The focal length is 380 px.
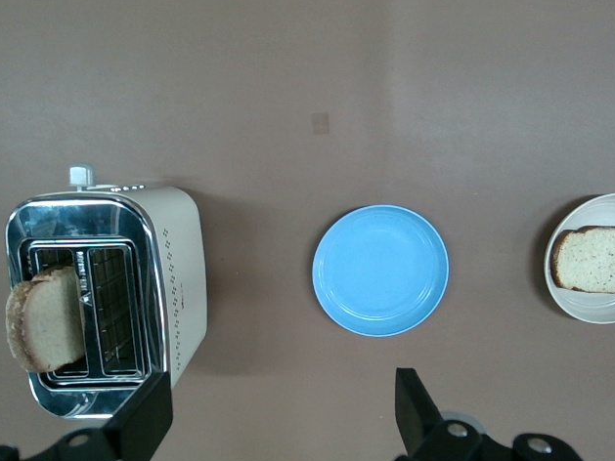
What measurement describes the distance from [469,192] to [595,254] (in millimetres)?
209

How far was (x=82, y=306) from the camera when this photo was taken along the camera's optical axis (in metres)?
0.387

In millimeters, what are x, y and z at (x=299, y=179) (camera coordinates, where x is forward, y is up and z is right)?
(548, 74, -11)

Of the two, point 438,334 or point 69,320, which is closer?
point 69,320

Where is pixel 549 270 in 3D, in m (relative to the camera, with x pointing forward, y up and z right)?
(0.555, -0.059, 0.359)

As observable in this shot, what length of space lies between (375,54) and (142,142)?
34.9cm

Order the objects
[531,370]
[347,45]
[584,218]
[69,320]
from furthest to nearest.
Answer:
1. [531,370]
2. [584,218]
3. [347,45]
4. [69,320]

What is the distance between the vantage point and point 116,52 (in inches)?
20.40

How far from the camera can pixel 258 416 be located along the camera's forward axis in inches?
23.99

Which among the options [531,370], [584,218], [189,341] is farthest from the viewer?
[531,370]

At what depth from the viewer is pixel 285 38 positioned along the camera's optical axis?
51.7 cm

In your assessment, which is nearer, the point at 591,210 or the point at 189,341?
the point at 189,341

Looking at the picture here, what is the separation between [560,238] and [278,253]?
417mm

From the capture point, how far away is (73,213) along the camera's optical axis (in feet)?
1.212

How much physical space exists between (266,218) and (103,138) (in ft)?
0.841

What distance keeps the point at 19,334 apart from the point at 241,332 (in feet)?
0.974

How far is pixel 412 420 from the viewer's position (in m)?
0.122

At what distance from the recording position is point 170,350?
40.9 cm

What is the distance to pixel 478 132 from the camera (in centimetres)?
53.9

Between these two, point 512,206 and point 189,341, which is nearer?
point 189,341

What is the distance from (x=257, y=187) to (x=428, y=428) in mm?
467

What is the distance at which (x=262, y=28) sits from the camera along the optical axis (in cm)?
51.5

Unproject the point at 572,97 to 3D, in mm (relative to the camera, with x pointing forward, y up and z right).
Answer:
(531, 189, 375)
